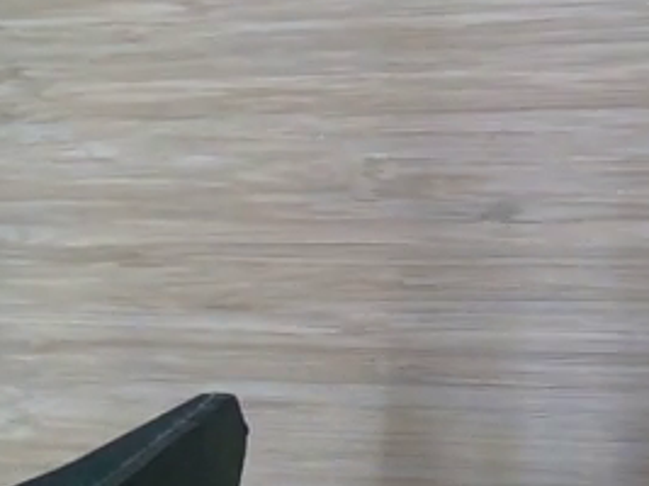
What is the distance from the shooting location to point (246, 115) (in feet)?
0.847

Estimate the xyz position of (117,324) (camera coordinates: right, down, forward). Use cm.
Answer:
(-5.2, 2.1, 25.7)

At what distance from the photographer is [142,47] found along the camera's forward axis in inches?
10.76

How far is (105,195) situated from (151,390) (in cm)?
5.4

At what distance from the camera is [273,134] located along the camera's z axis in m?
0.254

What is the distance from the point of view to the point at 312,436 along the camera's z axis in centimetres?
23.3

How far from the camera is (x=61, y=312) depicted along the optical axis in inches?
10.37

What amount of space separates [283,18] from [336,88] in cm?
2.6

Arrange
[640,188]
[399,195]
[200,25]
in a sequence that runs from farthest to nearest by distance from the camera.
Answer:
[200,25]
[399,195]
[640,188]

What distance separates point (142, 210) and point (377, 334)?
0.073 metres

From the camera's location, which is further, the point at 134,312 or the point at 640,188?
the point at 134,312

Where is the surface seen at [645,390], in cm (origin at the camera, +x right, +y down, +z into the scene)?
(7.3, 3.3, 20.8)

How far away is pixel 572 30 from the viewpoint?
0.233 metres

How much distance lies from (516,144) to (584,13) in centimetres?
3.7

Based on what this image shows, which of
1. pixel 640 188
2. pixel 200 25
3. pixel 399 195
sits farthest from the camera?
pixel 200 25

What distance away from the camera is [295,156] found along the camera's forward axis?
25.1 centimetres

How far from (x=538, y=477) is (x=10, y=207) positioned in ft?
0.521

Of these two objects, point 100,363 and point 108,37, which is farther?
point 108,37

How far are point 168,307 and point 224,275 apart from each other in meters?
0.017

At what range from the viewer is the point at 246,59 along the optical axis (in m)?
0.262

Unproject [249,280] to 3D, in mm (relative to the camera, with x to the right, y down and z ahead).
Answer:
(-18, 10, 247)

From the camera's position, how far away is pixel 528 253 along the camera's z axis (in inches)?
8.83

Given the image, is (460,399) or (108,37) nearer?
(460,399)
